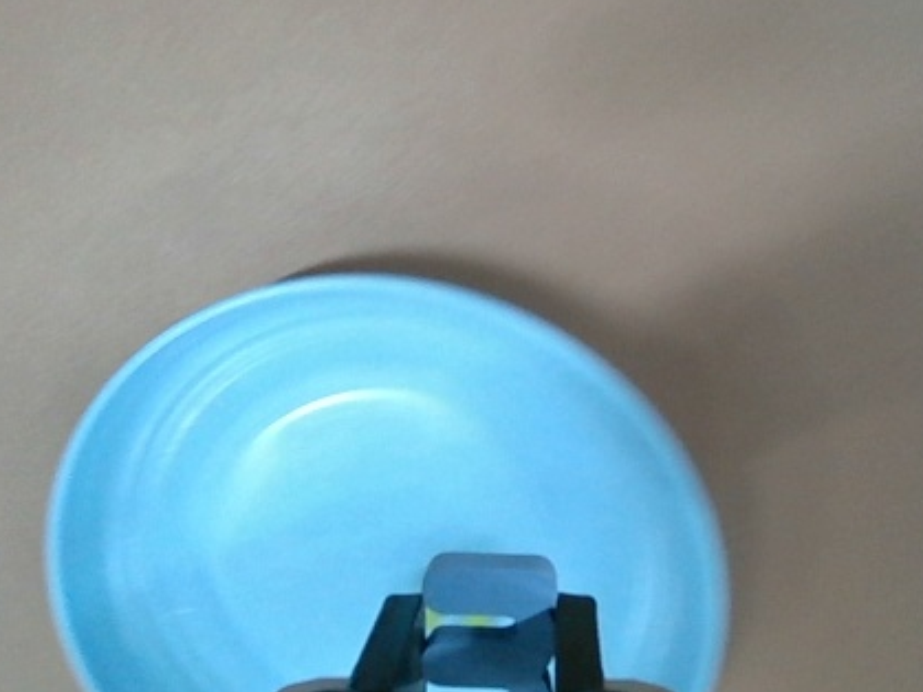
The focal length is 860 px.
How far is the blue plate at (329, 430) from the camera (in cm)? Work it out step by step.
Real size ≈ 18.7 cm
Edge pixels: (51, 514), (701, 489)
Size in the image = √((701 − 51)² + (514 − 489)²) = 650 px
Depth = focal length × real size / size in the image = 860 × 18.7 / 650 = 24.7 cm
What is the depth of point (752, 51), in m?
0.23
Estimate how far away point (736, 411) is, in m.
0.25
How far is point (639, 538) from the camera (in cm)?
25.5
